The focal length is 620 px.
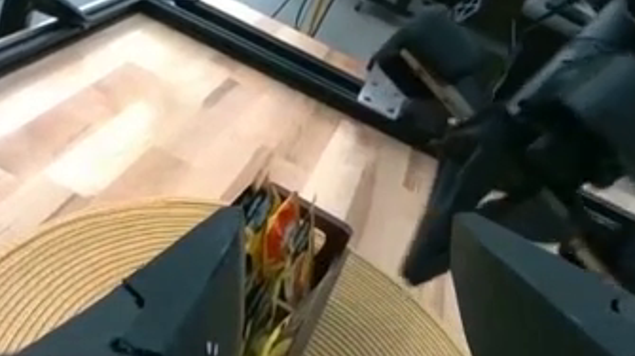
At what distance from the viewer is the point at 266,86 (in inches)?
27.54

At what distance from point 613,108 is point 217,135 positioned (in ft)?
1.261

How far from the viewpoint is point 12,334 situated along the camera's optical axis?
33.9 centimetres

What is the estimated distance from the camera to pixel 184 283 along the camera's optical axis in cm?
7.6

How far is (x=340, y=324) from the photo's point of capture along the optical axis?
17.53 inches

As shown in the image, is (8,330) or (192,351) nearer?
(192,351)

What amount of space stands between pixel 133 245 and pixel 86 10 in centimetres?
32.3

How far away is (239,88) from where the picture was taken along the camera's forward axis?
0.670m

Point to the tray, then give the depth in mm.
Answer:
[281,266], 373 mm

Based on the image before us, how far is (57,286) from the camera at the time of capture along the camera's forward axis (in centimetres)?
37.5

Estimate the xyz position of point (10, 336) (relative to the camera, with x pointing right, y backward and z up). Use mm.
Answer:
(-169, -339, -87)

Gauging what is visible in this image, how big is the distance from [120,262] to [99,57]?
0.276 m

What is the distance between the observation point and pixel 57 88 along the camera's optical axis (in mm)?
534

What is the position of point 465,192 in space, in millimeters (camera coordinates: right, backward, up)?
(71, -301, -6)

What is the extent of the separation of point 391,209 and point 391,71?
0.979 ft

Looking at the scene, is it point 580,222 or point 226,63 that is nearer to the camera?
point 580,222

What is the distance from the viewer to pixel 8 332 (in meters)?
0.340

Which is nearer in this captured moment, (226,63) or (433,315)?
(433,315)
